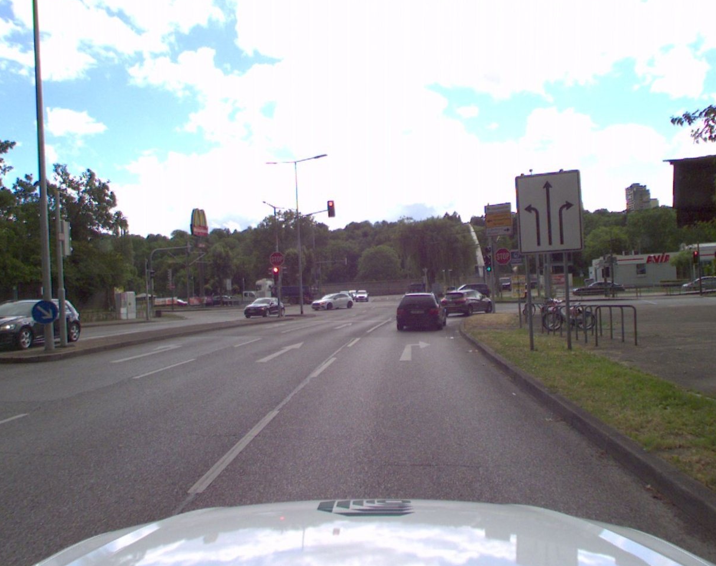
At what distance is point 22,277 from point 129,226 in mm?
10986

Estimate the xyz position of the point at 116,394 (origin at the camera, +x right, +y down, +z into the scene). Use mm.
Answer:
(-3634, 1665, 8594)

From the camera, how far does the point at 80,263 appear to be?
35.1 metres

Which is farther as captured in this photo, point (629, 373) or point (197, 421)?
point (629, 373)

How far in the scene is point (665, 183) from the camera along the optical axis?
290 inches

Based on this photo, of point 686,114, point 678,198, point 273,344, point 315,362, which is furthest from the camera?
point 273,344

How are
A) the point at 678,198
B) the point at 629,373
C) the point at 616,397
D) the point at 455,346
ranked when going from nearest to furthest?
1. the point at 616,397
2. the point at 678,198
3. the point at 629,373
4. the point at 455,346

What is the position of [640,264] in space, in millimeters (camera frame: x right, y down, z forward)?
(38130, -2439, 77322)

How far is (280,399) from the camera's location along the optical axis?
7.98 meters

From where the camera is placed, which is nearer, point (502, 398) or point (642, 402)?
point (642, 402)

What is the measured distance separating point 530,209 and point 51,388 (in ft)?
30.8

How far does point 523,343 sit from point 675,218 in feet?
18.6

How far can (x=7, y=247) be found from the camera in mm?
30956

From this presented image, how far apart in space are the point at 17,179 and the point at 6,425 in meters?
58.6

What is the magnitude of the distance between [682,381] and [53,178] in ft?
132

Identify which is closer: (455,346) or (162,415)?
(162,415)

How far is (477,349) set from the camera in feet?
45.1

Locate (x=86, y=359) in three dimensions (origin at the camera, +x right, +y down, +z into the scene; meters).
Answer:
(-6.54, 1.81, 13.71)

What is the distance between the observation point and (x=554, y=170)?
467 inches

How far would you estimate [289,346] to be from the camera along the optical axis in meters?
15.8

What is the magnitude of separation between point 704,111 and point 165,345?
575 inches

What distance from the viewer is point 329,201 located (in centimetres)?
3488

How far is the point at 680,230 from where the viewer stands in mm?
6120
